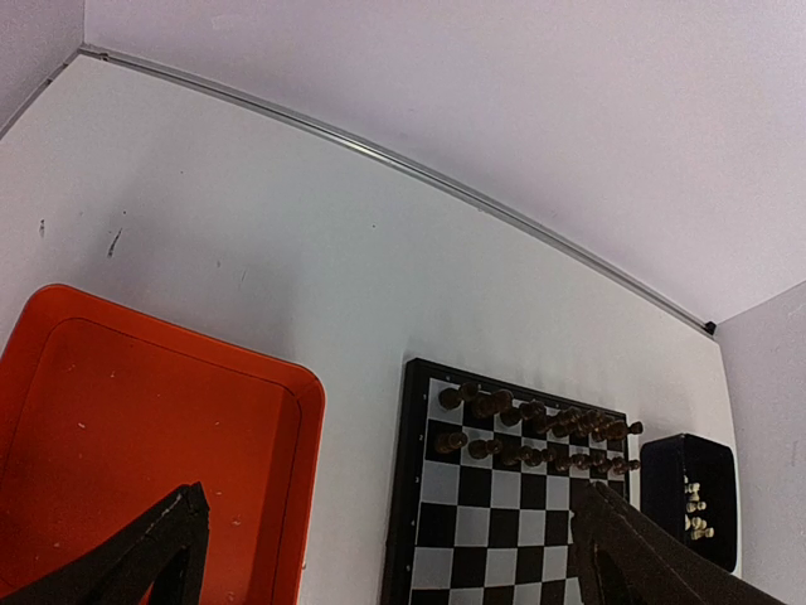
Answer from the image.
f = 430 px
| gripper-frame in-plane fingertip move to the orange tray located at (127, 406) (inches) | left: 6.5; down: 2.9 |
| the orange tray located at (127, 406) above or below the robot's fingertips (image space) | above |
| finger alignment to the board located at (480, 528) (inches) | right: 2.7; down: 7.7 |
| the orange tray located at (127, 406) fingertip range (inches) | 8.5 |
